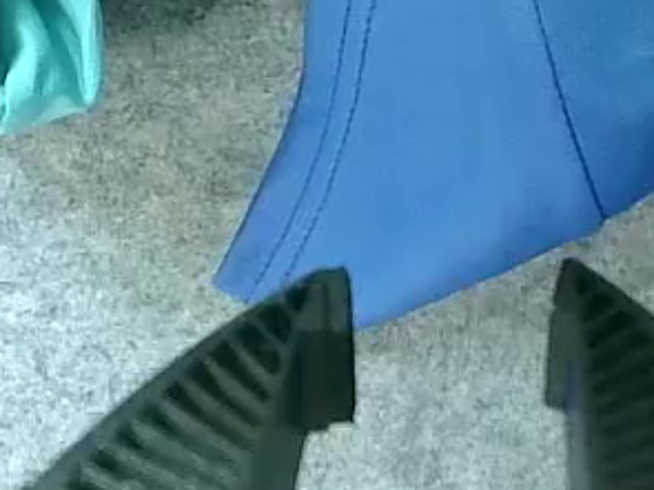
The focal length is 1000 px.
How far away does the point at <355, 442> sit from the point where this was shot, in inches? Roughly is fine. 11
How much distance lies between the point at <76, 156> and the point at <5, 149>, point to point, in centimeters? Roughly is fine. 2
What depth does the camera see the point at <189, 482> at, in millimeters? 96
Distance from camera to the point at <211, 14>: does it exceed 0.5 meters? Nope
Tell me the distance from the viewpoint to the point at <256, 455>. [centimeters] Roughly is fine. 10
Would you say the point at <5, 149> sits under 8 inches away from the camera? Nope
